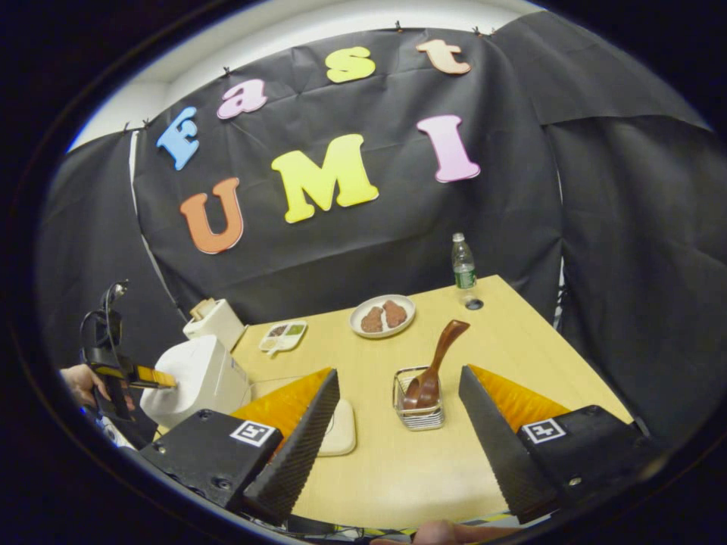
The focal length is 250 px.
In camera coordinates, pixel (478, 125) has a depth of 68.1 cm.
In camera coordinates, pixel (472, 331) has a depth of 53.2 cm.
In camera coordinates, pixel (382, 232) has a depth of 85.1 cm.
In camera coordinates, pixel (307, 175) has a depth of 82.8 cm.
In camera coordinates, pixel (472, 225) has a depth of 80.6 cm.
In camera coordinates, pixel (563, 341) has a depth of 36.8 cm.
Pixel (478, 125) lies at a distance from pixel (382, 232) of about 61.5 cm.
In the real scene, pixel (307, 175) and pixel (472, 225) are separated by 64.7 cm, point to point.
